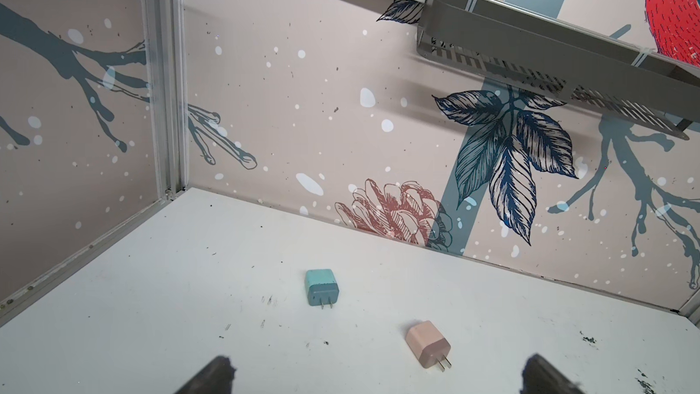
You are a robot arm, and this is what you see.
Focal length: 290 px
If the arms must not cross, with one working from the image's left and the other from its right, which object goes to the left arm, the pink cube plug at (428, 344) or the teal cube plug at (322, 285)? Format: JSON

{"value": "the teal cube plug"}

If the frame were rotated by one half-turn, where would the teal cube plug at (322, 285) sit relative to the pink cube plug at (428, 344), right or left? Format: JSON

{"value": "right"}

